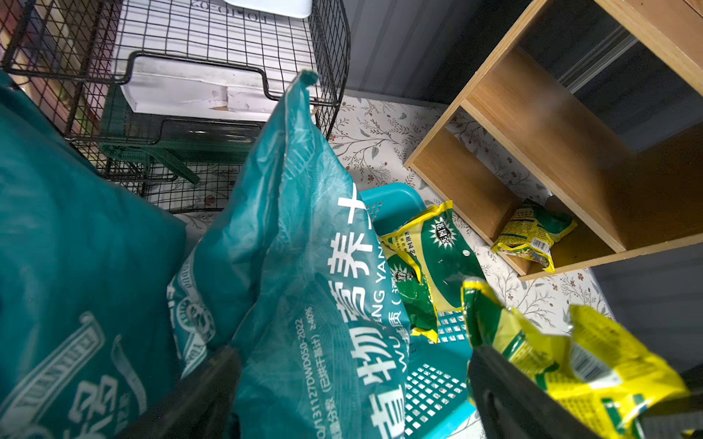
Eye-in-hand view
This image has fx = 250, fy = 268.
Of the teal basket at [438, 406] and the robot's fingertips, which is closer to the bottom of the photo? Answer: The teal basket at [438, 406].
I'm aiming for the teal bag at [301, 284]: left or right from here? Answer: Left.
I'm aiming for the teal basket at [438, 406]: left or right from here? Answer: Right.
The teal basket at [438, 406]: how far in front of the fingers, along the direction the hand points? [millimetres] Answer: 94 millimetres.
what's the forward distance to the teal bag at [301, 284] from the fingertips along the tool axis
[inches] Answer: 2.2 inches.
